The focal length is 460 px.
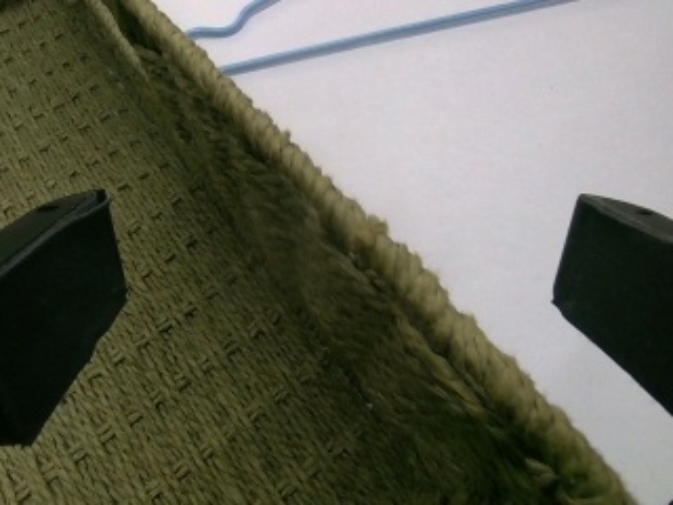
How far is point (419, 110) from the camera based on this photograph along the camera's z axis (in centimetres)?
25.6

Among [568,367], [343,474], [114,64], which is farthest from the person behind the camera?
[114,64]

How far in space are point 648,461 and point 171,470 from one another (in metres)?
0.177

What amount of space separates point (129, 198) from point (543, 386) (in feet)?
0.663

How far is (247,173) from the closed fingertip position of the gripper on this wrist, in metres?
0.028

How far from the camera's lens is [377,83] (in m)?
0.265

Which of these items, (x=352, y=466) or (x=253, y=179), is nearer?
(x=253, y=179)

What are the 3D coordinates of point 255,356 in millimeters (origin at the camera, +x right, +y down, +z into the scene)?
(-33, 42, 184)

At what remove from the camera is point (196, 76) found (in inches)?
4.01

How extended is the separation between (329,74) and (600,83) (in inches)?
6.27

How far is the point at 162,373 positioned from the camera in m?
0.179

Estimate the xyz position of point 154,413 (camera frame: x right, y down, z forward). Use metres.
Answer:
(-0.070, 0.062, 0.171)

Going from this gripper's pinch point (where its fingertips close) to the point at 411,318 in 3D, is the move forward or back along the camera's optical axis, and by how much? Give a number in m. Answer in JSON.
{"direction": "back", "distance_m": 0.030}

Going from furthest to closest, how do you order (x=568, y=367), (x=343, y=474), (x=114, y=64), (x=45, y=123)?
(x=114, y=64)
(x=45, y=123)
(x=568, y=367)
(x=343, y=474)

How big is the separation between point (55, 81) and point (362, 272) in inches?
10.14

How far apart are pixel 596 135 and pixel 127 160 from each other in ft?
0.818

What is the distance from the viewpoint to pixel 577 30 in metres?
0.296

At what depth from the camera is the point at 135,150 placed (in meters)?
0.232

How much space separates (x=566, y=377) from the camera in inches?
7.40

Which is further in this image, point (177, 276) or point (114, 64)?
point (114, 64)

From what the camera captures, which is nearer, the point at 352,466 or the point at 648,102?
the point at 352,466

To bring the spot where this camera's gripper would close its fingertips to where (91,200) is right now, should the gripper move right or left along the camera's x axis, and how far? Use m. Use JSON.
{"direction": "left", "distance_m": 0.043}

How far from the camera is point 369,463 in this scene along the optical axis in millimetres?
168

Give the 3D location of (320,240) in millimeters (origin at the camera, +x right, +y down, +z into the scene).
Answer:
(-3, -2, 96)

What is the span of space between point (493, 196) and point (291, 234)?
0.487 feet

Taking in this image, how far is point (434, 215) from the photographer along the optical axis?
0.730 feet

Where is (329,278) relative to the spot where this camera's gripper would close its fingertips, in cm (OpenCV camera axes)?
(-0.1, 1.1, 0.0)
